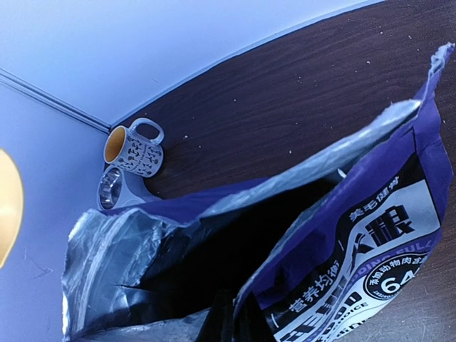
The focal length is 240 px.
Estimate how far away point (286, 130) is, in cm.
41.1
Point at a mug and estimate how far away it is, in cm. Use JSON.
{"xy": [137, 154], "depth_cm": 49.1}
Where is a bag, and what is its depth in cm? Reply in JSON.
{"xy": [314, 245], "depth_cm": 10.6}
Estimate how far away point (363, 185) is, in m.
0.099
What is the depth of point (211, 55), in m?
0.570
